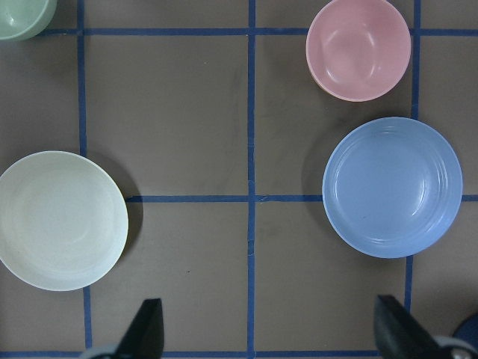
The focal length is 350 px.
The approach depth from the fingertips to the blue plate at pixel x=392, y=185 is about 0.36 metres.
With respect to the gripper tips, the lateral displacement of the blue plate at pixel x=392, y=185 is 0.21 metres to the right.
Distance from the claw tips to the pink plate at pixel x=359, y=44 is estimated at 0.44 metres.
The gripper, to aim squarely at the blue plate at pixel x=392, y=185, must move in the image up.
